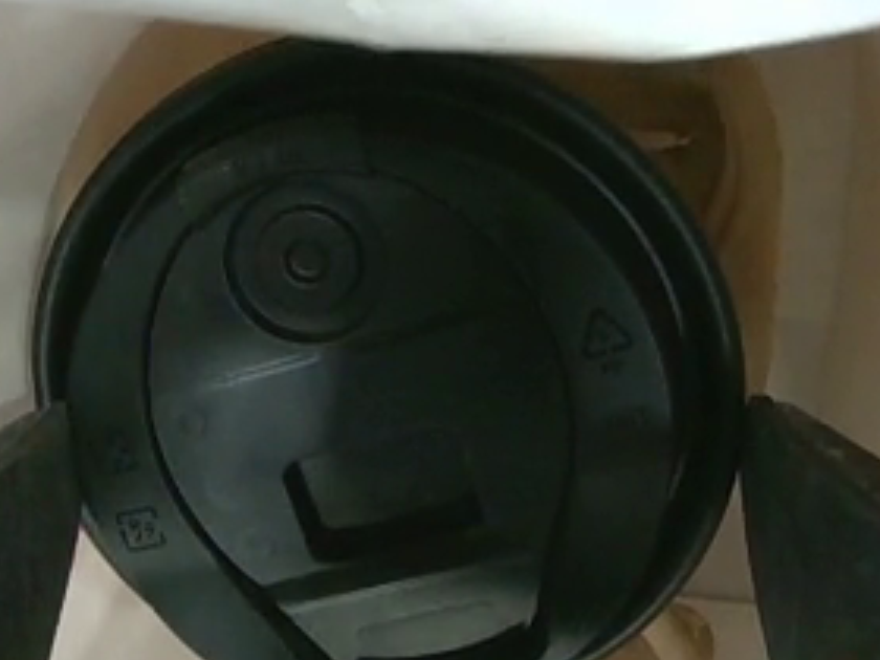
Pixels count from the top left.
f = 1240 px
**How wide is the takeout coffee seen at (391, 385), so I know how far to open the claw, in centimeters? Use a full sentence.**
The takeout coffee seen at (391, 385) is approximately 7.9 centimeters in width.

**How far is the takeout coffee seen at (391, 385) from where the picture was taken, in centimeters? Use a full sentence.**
From the viewpoint of this photo, the takeout coffee seen at (391, 385) is 14.2 centimeters away.

